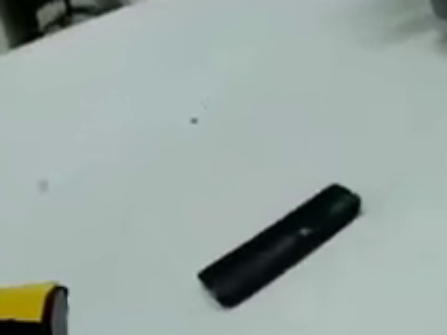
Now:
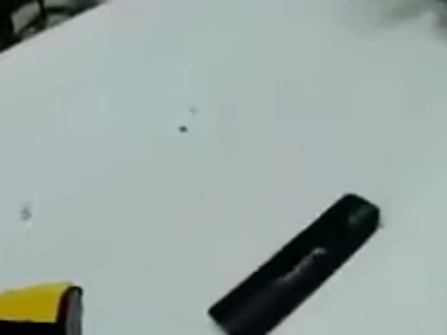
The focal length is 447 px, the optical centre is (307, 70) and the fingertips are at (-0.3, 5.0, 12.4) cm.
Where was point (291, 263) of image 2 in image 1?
[275, 240]
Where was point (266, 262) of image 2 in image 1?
[253, 238]
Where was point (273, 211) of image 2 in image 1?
[266, 196]
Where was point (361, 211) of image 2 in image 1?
[344, 200]
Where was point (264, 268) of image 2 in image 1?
[251, 243]
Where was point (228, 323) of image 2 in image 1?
[215, 288]
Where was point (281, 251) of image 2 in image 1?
[267, 230]
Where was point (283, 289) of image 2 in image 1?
[268, 262]
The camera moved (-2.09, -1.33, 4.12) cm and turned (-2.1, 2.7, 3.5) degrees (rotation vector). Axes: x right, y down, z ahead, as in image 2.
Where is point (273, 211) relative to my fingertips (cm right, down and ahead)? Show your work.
In image 1: (266, 196)
Lens distortion: small
Corrected for the turn = (266, 196) rotated by (2.1, -2.7, -3.5) degrees = (252, 182)
Parallax in y = 182 - 211 = -29 px
Pixels from centre = 182 - 70 = 112 px
Depth = (focal length · move down - pixels from centre · move ahead) / parallax = (447 · (-1.33) - 112 · 4.12) / (-29) = (-594.51 - 461.44) / (-29) = -1055.95 / (-29) = 36.4 cm
Right of the camera ≈ -3.0 cm
Down from the camera ≈ 11.9 cm
Offset = (right, down, depth) - fingertips = (-3.0, 11.9, 36.4) - (-0.3, 5.0, 12.4) = (-2.7, 6.9, 24.0) cm
Between the fingers? no
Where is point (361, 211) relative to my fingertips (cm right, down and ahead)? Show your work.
In image 1: (344, 200)
Lens distortion: small
Corrected for the turn = (344, 200) rotated by (2.1, -2.7, -3.5) degrees = (330, 180)
Parallax in x = 330 - 361 = -31 px
Pixels from centre = 330 - 307 = 23 px
Depth = (focal length · move right - pixels from centre · move ahead) / parallax = (447 · (-2.09) - 23 · 4.12) / (-31) = (-934.23 - 94.76) / (-31) = -1028.99 / (-31) = 33.2 cm
Right of the camera ≈ 4.2 cm
Down from the camera ≈ 10.9 cm
Offset = (right, down, depth) - fingertips = (4.2, 10.9, 33.2) - (-0.3, 5.0, 12.4) = (4.5, 5.9, 20.8) cm
Between the fingers? no
